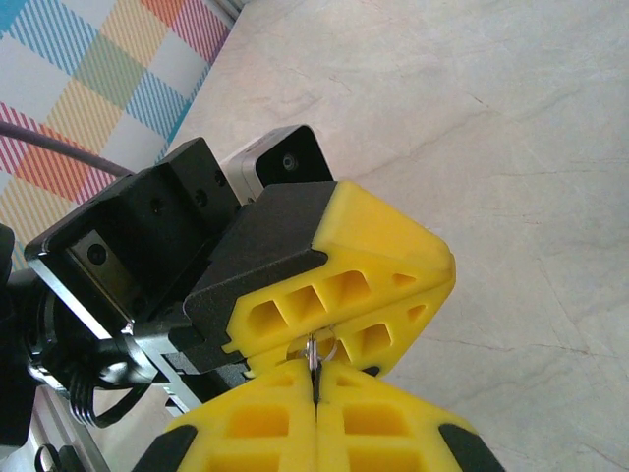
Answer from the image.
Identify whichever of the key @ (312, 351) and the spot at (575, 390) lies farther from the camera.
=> the spot at (575, 390)
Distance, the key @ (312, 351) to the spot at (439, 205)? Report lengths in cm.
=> 22.7 cm
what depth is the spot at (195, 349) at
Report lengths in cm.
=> 10.4 cm
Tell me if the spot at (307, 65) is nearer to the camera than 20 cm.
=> no
